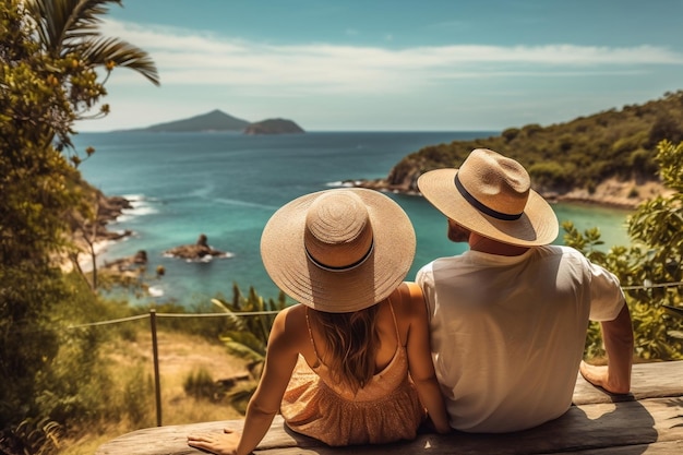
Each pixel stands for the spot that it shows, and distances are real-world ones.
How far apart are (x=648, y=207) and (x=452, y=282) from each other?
2.64 m

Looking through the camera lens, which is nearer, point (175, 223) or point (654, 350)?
point (654, 350)

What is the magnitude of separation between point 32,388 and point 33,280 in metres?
0.94

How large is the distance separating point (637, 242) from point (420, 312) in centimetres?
329

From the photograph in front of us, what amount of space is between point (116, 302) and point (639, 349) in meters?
13.5

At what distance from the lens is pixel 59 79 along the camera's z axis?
165 inches

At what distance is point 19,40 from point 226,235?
38.8 metres

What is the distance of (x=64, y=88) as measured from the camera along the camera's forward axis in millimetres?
4199

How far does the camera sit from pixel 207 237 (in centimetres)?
4091

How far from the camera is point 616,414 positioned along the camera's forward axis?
183 centimetres

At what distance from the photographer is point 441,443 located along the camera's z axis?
65.7 inches

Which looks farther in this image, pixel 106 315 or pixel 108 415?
pixel 106 315

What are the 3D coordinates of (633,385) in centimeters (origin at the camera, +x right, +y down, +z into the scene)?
(119, 65, 201)

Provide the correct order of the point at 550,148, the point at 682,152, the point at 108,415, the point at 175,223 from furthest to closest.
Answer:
the point at 175,223 → the point at 550,148 → the point at 108,415 → the point at 682,152

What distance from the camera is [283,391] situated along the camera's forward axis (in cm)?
158

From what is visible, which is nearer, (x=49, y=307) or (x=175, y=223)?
(x=49, y=307)

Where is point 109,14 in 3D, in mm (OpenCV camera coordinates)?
(-2532, -2324, 5359)

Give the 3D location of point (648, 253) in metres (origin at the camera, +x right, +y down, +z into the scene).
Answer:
(2.39, 0.20, 3.82)

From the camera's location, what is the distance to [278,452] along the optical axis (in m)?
1.69

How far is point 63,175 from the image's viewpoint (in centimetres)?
513

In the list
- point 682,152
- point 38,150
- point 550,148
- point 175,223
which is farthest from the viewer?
point 175,223

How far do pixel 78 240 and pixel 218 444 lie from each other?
102ft

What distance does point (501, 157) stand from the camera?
156 cm
